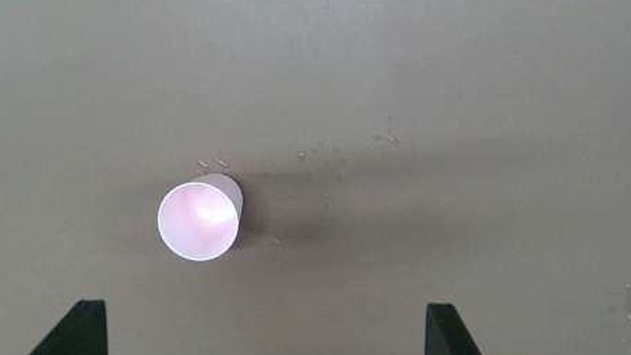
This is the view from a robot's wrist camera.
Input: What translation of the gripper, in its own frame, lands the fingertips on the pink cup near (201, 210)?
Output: left 0.098m; down 0.080m; forward 0.407m
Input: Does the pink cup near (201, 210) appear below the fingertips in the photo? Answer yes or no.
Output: no
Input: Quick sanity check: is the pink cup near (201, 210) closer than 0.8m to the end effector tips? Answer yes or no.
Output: yes
